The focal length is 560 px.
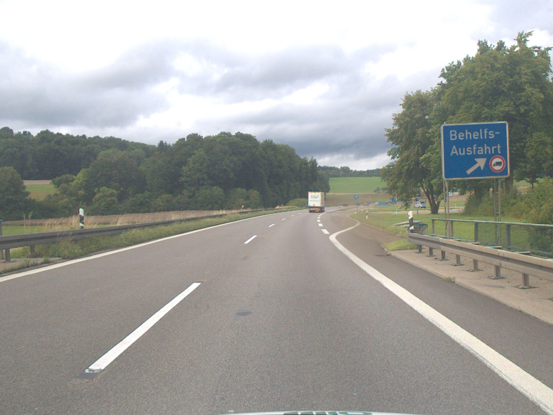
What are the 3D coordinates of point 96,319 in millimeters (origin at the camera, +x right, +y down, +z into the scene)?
(-2368, 1408, 7463)

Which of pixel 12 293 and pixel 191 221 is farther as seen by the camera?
pixel 191 221

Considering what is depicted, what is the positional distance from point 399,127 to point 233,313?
66177 millimetres

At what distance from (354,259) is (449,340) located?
32.5ft

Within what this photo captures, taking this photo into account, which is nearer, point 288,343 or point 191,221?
point 288,343

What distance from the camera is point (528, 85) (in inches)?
1598

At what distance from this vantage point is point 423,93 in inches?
2815

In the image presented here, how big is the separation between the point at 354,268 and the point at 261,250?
18.9ft

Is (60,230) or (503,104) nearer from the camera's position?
(60,230)

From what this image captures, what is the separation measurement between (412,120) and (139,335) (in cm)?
6901

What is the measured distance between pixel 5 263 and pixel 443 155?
49.1ft

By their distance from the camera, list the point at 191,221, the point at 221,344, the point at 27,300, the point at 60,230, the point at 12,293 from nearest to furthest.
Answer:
the point at 221,344 < the point at 27,300 < the point at 12,293 < the point at 60,230 < the point at 191,221

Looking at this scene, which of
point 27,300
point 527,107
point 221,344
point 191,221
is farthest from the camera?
point 527,107

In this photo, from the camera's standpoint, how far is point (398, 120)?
70.8 metres

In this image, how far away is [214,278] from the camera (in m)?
11.7

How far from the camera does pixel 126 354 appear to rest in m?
5.72

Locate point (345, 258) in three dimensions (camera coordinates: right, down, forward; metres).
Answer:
(2.10, 1.47, 16.85)

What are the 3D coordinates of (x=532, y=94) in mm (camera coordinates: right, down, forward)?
(19110, -8012, 40926)

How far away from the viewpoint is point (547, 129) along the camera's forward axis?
44.2 m

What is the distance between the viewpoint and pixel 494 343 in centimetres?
630

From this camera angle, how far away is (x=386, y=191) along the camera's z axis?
75.9 meters

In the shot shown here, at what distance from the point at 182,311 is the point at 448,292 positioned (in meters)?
4.78

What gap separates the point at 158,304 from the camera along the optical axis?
869 centimetres
